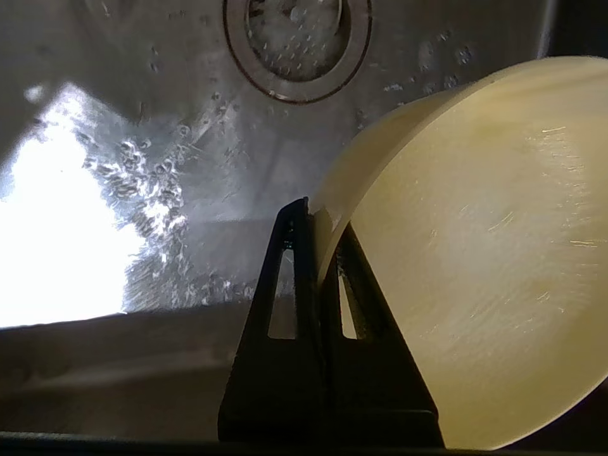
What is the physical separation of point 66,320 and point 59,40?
0.192 meters

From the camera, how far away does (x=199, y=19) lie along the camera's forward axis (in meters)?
0.290

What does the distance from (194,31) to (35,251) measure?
0.629 ft

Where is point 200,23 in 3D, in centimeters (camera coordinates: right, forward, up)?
(-7.4, 29.1, 14.7)

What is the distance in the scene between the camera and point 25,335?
0.273m

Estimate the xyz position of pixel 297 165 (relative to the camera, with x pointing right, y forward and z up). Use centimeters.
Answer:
(-0.6, 34.3, 5.2)

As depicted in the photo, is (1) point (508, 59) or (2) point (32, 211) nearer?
(2) point (32, 211)

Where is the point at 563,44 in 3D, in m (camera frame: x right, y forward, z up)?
(0.235, 0.397, 0.168)

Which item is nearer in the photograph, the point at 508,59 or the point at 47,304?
the point at 47,304

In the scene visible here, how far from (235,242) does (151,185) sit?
0.079 m

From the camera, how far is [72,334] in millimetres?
285

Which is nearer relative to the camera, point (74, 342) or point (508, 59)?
point (74, 342)

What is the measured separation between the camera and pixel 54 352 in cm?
28.2

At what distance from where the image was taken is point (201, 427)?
273mm

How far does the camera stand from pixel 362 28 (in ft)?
1.114

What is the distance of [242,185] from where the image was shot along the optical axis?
325 millimetres

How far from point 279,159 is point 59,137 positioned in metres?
0.161

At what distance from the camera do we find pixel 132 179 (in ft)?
0.945

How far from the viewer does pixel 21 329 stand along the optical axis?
272mm

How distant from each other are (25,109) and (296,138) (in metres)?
0.194

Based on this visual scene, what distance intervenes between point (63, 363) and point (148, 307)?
2.85 inches
